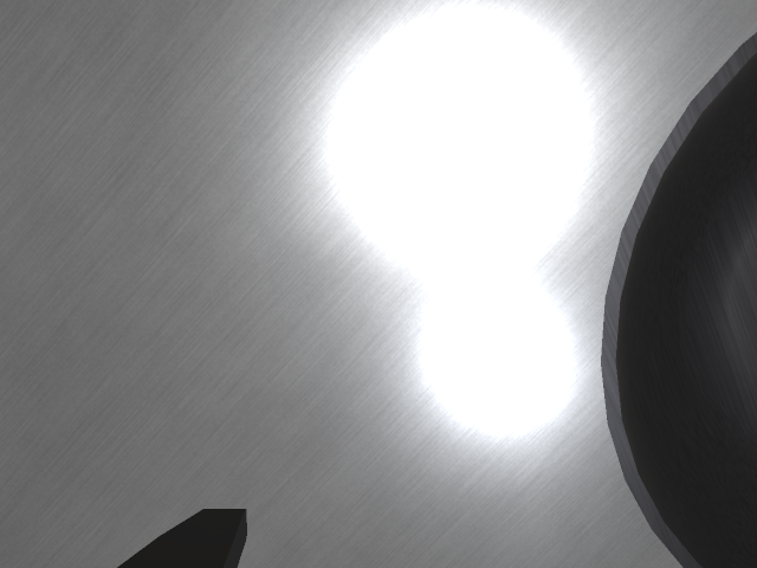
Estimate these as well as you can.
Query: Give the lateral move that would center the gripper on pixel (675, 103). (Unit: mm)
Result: right 44 millimetres
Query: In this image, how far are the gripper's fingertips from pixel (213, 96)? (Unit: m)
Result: roughly 0.115 metres
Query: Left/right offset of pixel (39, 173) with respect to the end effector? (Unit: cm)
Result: left 10.8 centimetres
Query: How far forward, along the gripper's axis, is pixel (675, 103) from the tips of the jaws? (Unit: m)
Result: roughly 0.051 metres
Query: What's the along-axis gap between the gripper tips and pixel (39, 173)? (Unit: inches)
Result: roughly 1.8 inches
